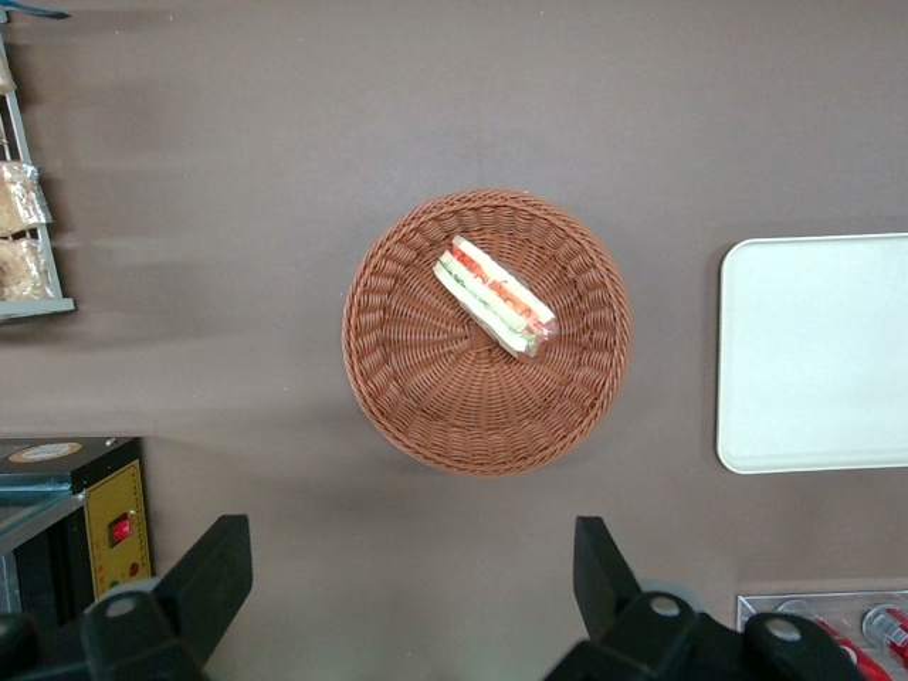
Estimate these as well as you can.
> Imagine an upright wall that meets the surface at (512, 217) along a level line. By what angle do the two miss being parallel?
30 deg
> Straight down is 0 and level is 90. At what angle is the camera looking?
7 deg
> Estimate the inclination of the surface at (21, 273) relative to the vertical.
71 deg
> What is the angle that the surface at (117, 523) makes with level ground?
90 deg
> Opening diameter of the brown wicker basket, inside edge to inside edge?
276 mm
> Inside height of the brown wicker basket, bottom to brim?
45 mm
